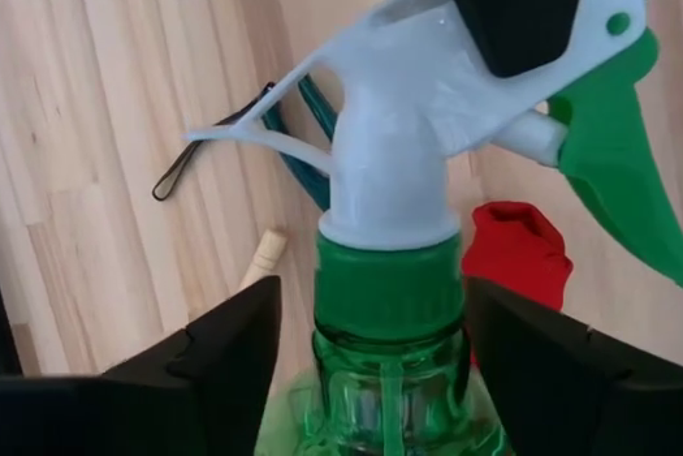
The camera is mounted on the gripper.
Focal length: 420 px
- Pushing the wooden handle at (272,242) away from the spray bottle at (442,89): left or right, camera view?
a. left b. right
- a.
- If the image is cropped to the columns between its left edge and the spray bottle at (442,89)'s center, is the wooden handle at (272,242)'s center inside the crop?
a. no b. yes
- b.
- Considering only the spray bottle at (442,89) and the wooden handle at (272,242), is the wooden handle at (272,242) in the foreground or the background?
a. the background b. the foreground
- a.
